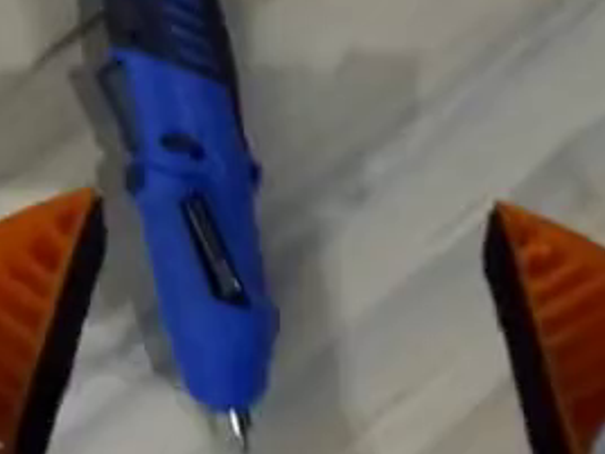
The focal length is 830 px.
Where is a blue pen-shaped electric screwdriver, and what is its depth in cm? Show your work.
Location: (168, 71)
Edge pixels: (129, 188), (252, 160)
Span in pixels = √((252 - 129)² + (188 - 160)²) = 126 px
Actual span ≈ 5.0 cm
Depth = focal length · actual span / span in pixels = 830 · 5.0 / 126 = 32.9 cm
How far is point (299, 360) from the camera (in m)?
0.388
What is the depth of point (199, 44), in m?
0.313
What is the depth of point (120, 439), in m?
0.367
